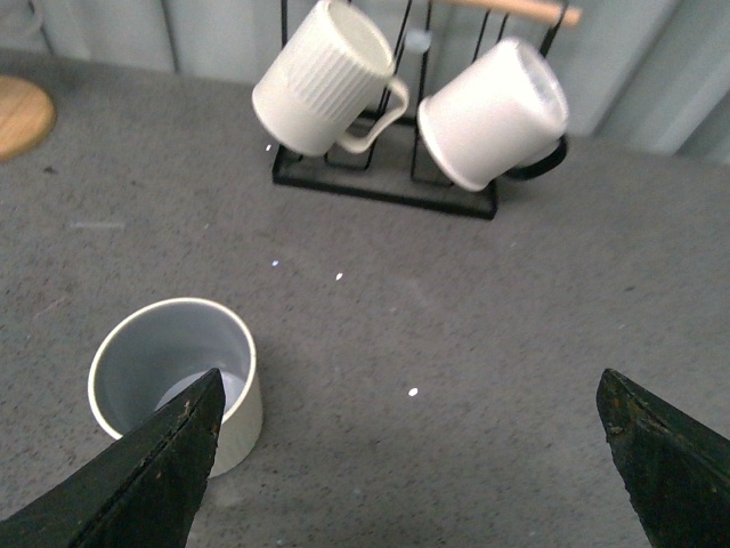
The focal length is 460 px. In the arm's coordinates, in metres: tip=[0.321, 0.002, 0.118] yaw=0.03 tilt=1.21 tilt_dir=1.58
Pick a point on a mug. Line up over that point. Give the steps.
Mug: at (335, 63)
Where the gripper would land: below the image
Offset right in the image ≈ -0.027 m
Offset up in the image ≈ 0.282 m
Image right, in the arm's axes = (cos(yaw), sin(yaw)) = (cos(0.03), sin(0.03)) = (1.000, 0.030)
Image up, in the arm's axes = (-sin(yaw), cos(yaw)) = (-0.030, 1.000)
Move = offset right * image right + offset up * image up = -0.027 * (1.000, 0.030) + 0.282 * (-0.030, 1.000) = (-0.035, 0.281) m
Goal = tip + move = (0.321, 0.002) + (-0.035, 0.281) = (0.286, 0.283) m
Distance to move = sqrt((-0.035)^2 + 0.281^2) = 0.283 m
Lined up to begin with (within 0.02 m)? 0.283 >= 0.02, so no
